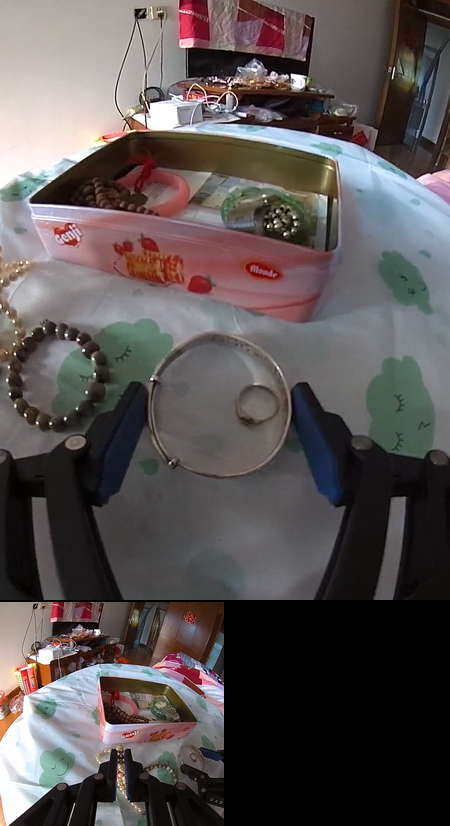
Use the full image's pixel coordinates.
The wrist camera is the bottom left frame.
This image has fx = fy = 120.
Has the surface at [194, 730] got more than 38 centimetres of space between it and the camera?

No.

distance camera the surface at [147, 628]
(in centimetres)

383.1

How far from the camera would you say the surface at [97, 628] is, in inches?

63.4

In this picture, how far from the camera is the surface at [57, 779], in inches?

4.8

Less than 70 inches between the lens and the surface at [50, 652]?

Yes.

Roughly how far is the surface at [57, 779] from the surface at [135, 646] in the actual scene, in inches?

175.2

